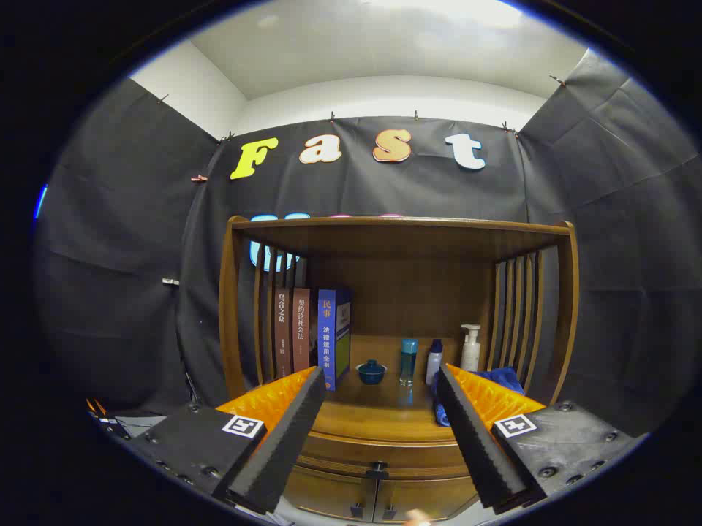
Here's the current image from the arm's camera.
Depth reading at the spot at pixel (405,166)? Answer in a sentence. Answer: The spot at pixel (405,166) sits 1.080 m from the camera.
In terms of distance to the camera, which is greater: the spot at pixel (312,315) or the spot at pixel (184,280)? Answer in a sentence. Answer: Of the pair the spot at pixel (312,315) and the spot at pixel (184,280), the one farther out is the spot at pixel (184,280).
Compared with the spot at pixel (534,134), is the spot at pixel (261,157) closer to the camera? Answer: Nope.
